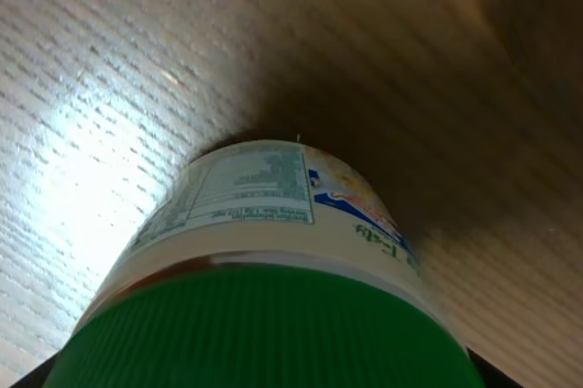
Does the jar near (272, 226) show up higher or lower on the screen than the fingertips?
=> Higher.
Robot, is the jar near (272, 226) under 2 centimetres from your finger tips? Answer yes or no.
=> No.
